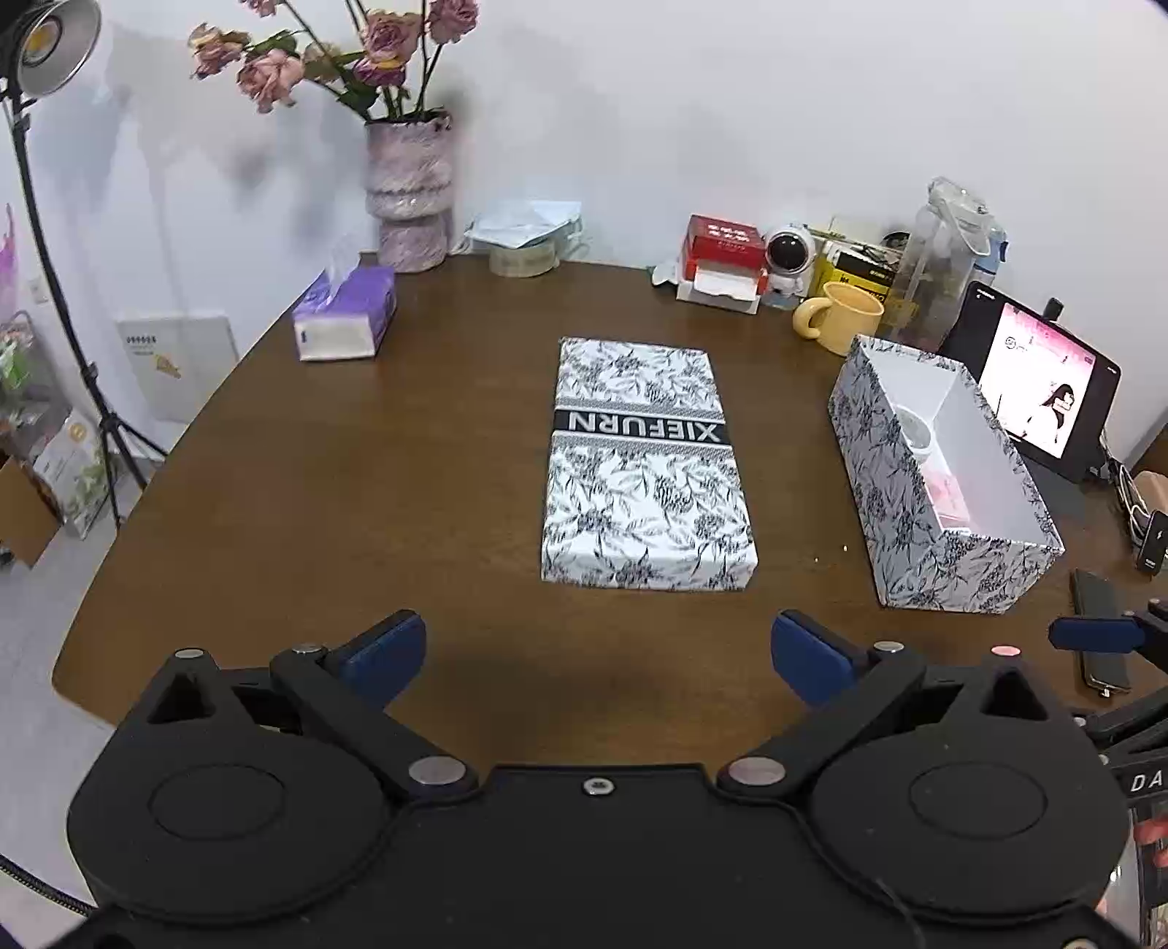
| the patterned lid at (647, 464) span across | 16 centimetres. |
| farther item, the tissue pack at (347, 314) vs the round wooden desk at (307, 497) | The tissue pack. |
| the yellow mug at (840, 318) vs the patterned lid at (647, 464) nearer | The patterned lid. |
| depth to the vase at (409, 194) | 64 centimetres. |
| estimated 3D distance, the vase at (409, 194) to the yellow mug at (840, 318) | 61 centimetres. |
